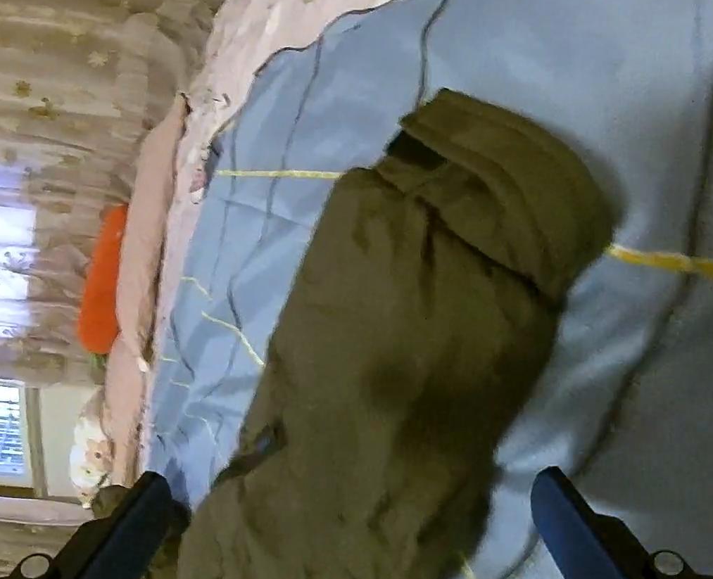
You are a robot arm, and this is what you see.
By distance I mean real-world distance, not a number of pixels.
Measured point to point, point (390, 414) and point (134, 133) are 57 inches apart.
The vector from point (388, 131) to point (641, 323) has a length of 7 inches.
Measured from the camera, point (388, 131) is 9 inches away.
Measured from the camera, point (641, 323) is 4 inches away.
